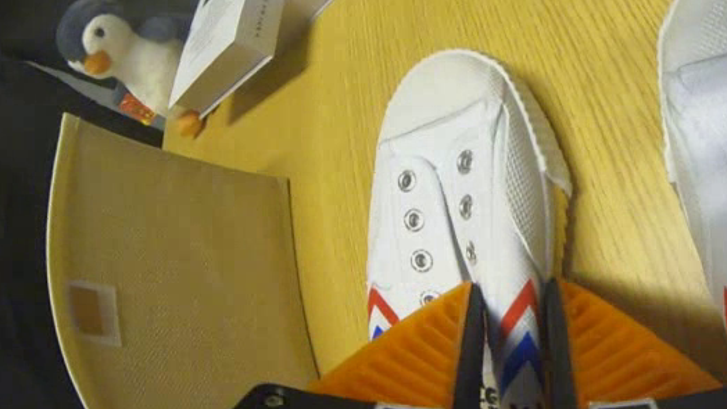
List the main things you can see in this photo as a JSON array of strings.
["white shoes", "penguin plush toy", "white box", "tan bin", "wooden table", "orange gripper fingers"]
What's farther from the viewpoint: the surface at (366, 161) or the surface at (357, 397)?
The surface at (366, 161)
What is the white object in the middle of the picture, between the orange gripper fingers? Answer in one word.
Shoe
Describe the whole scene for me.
A pair of white sneakers with red and blue stripes sits on a light wooden surface, with one shoe only partly in view on the right. A tan bin is on the left, and a white box and a plush penguin are near the top left. Orange and black gripper fingers reach in from the bottom, over the middle shoe.
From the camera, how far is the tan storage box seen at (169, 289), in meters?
About 0.256 meters
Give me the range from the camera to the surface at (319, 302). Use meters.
About 0.311 meters
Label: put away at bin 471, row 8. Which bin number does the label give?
Bin 471
